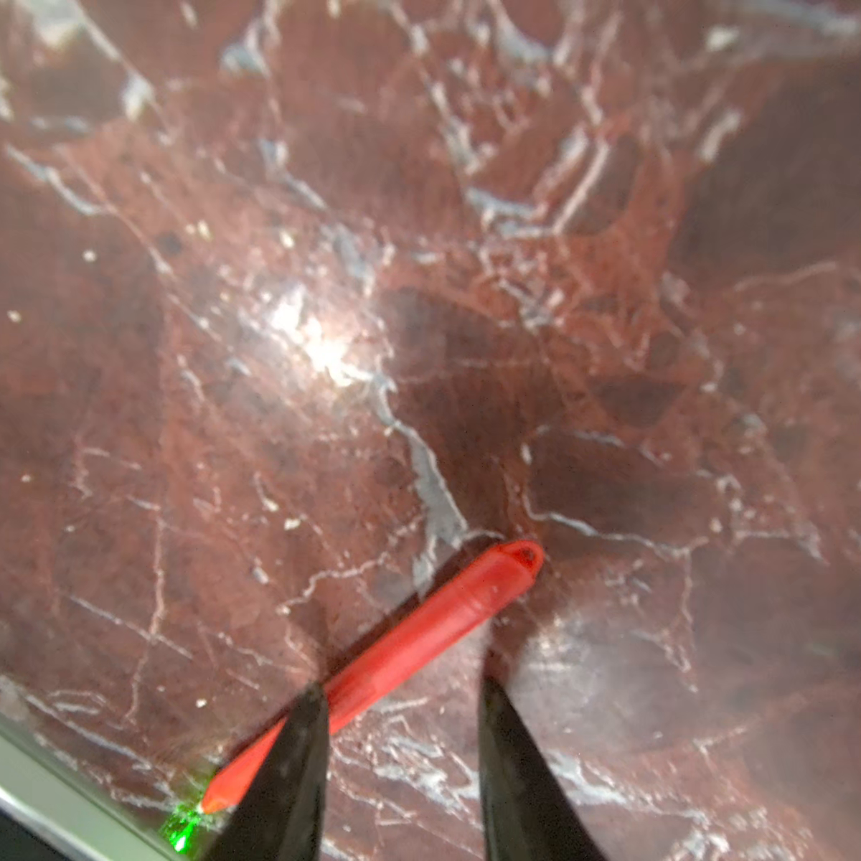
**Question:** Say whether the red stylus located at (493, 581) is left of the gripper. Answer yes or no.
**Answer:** No

